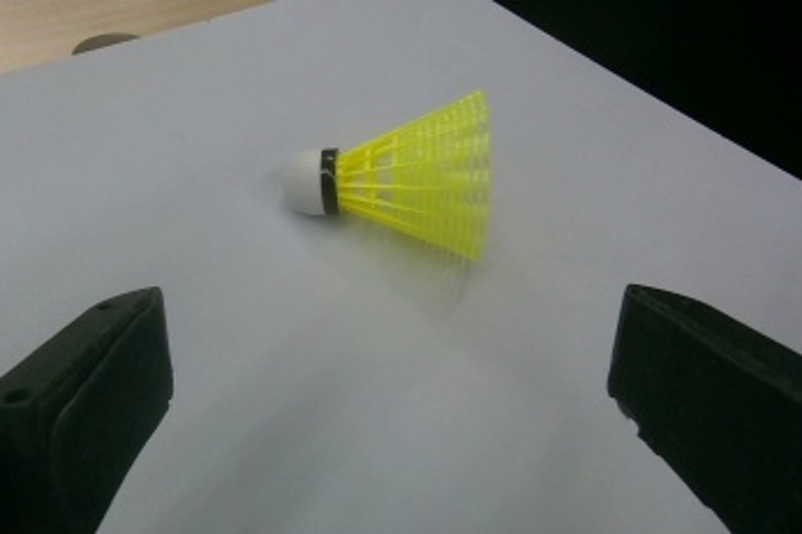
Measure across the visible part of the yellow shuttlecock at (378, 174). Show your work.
Actual size ≈ 7.8 cm
Opposite edges: (285, 174), (488, 174)
Size in pixels = 488 − 285 = 203 px
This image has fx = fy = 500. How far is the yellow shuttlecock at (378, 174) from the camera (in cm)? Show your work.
Depth = focal length × actual size / size in pixels = 500 × 7.8 / 203 = 19.2 cm
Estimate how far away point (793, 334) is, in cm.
22.3
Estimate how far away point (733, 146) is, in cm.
30.6
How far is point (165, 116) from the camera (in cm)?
23.5
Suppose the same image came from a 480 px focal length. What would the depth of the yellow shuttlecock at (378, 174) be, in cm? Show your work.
Depth = focal length × actual size / size in pixels = 480 × 7.8 / 203 = 18.4 cm
